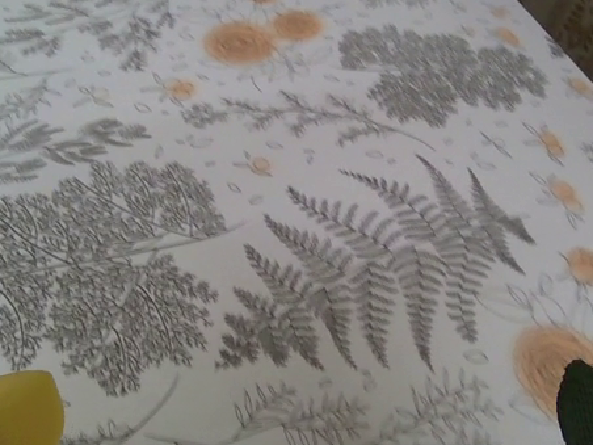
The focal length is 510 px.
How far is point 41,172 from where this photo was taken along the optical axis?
23.5 cm

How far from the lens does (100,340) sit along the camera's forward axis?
0.20 meters

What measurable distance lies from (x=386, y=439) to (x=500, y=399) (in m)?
0.05

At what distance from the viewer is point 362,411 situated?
7.54 inches

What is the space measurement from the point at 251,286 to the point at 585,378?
0.14 meters

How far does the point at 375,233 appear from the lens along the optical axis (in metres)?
0.24

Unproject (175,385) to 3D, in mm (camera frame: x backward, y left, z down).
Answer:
(-190, 44, 59)

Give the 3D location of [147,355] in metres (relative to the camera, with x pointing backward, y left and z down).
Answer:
(-0.195, 0.056, 0.049)

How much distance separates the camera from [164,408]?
18.5 cm

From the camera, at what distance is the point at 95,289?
20.7cm

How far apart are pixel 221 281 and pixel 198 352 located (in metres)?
0.03

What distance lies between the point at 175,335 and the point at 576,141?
24.1 cm

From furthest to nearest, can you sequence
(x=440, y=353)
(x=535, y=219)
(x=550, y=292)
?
(x=535, y=219) > (x=550, y=292) > (x=440, y=353)

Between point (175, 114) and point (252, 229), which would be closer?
point (252, 229)

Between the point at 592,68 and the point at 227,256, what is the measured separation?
30.5 cm

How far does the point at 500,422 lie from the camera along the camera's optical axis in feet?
0.64

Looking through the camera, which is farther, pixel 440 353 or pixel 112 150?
pixel 112 150

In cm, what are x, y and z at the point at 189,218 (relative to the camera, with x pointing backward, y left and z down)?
(-23.0, 4.8, -0.2)

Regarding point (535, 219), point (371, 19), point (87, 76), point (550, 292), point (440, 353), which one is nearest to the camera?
point (440, 353)

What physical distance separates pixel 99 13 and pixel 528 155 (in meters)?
0.26

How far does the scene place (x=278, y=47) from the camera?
30.4 cm

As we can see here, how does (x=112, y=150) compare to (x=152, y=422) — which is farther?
(x=112, y=150)

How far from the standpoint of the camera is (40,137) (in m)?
0.25
